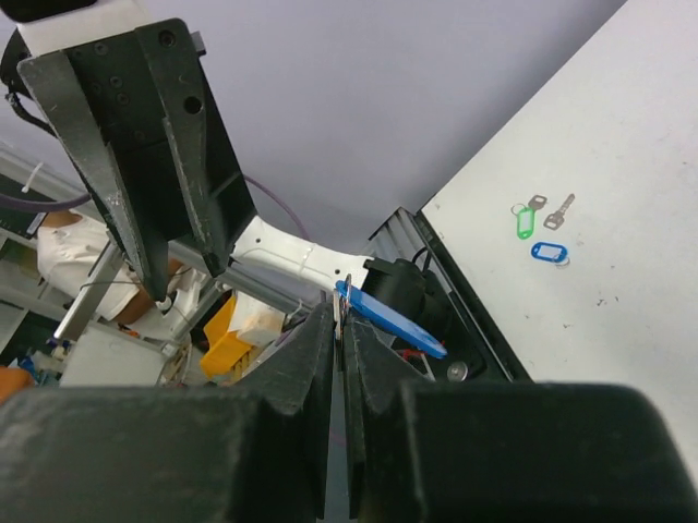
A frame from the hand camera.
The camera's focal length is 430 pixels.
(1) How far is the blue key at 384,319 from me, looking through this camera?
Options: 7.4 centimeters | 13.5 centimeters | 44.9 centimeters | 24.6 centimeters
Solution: 13.5 centimeters
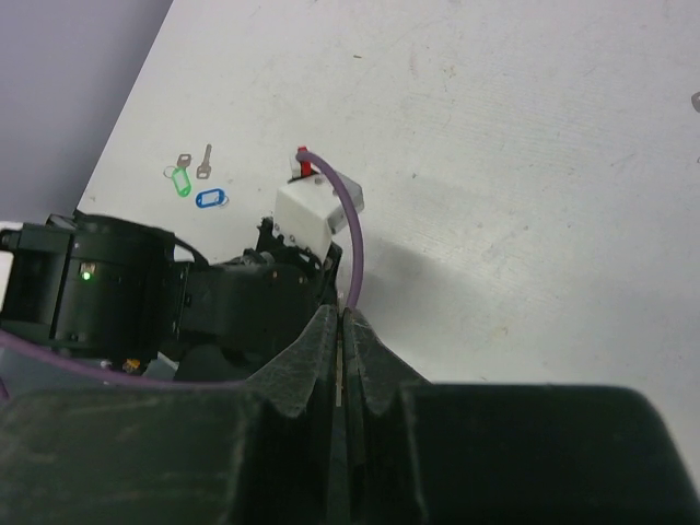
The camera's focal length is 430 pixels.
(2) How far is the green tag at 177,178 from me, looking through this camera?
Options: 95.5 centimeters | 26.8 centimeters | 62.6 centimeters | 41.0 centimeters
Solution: 62.6 centimeters
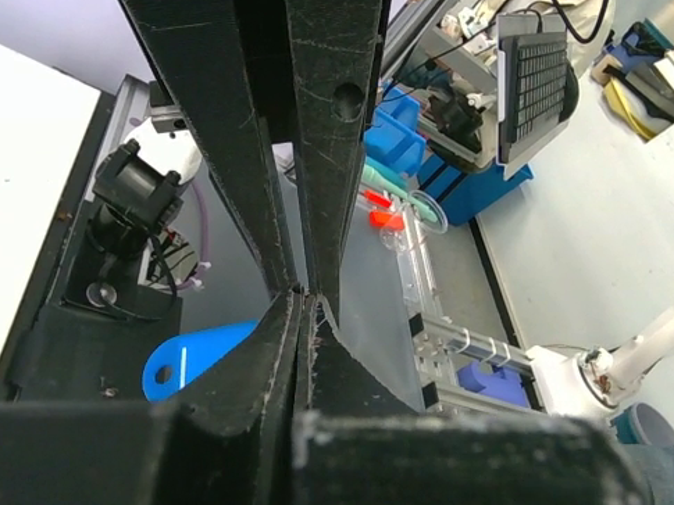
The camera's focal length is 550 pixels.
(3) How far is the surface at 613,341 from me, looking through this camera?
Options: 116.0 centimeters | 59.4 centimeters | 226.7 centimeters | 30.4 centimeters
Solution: 226.7 centimeters
